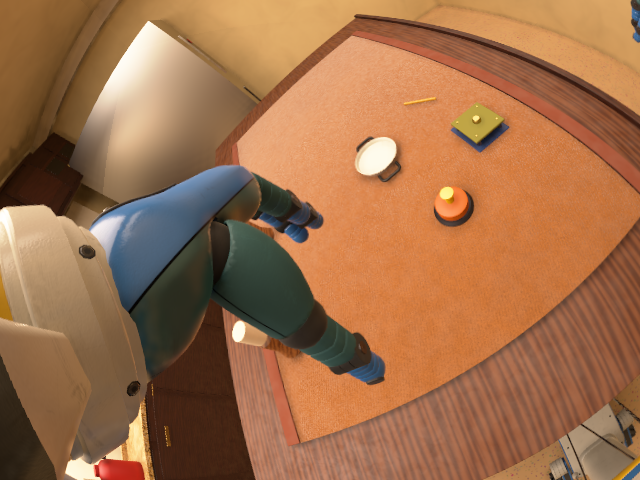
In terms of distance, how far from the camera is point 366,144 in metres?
0.925

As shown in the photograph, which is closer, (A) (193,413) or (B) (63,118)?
(A) (193,413)

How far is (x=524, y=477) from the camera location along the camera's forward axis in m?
0.744

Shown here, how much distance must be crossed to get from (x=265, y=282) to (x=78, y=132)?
13.790 ft

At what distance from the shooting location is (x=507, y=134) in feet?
2.008

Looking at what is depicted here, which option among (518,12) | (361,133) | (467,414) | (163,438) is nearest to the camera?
(467,414)

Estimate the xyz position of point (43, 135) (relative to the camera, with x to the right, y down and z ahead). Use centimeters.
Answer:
(-362.2, -136.9, 216.5)

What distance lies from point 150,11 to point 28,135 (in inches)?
83.26

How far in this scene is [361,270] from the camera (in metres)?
0.763

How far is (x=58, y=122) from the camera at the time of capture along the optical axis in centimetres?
224.6

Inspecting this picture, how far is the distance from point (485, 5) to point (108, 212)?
149.40 inches

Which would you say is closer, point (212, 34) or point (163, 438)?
point (163, 438)

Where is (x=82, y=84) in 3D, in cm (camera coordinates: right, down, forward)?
(-286.9, -187.9, 211.2)

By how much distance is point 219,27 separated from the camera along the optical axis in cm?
235.1

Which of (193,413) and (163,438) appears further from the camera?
(193,413)

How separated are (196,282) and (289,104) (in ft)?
5.523

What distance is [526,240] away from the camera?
0.502m

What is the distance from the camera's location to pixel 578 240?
1.365 ft

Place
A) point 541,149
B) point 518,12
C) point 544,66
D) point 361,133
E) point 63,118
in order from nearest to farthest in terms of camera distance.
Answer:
1. point 541,149
2. point 544,66
3. point 361,133
4. point 518,12
5. point 63,118

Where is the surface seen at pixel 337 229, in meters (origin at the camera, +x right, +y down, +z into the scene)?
(0.055, -0.033, 0.881)

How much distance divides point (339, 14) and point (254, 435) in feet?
12.737

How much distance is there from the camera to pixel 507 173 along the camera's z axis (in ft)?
1.910

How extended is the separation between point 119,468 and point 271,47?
4193 millimetres
